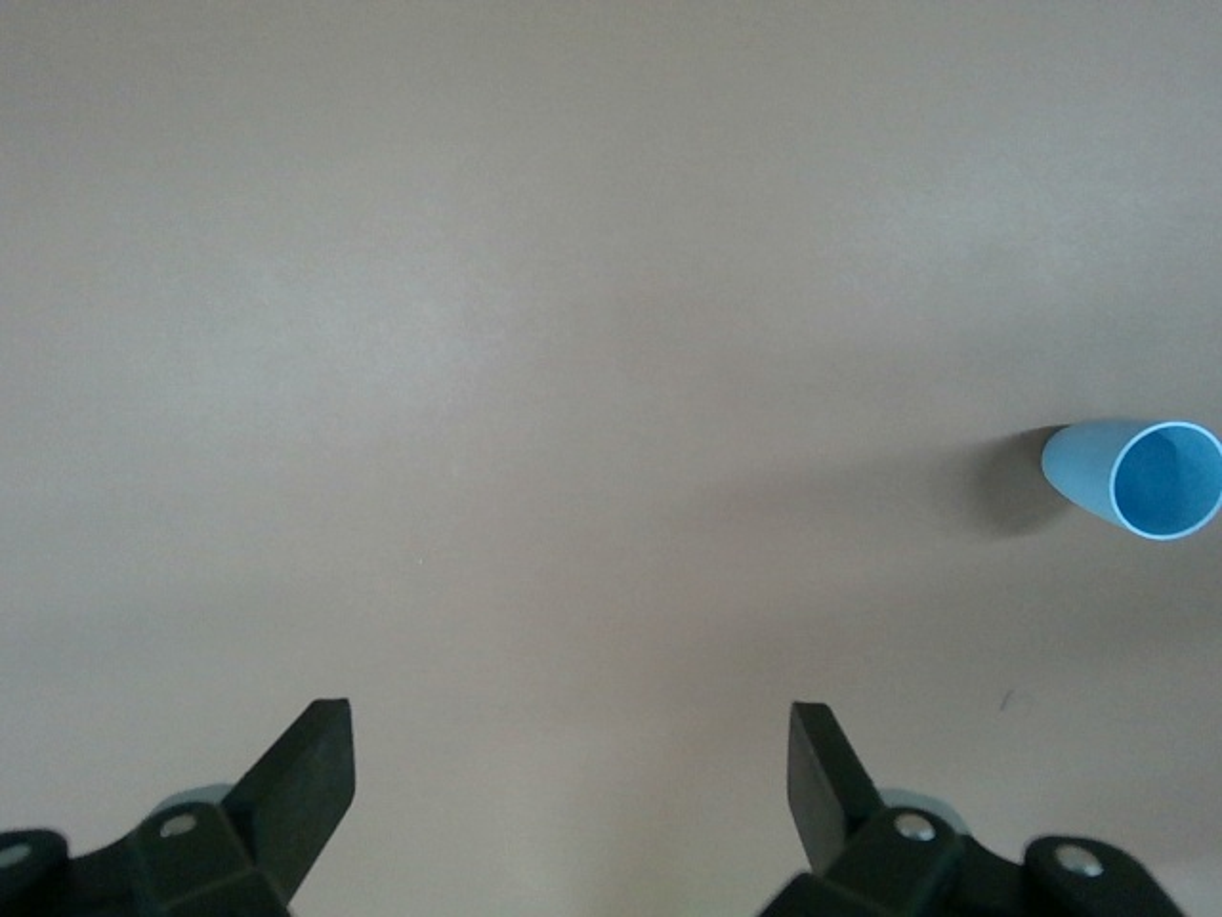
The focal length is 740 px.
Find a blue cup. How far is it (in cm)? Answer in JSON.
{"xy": [1148, 476], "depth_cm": 53.6}
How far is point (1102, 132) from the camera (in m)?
0.543
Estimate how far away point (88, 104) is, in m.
0.542
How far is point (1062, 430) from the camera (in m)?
0.572
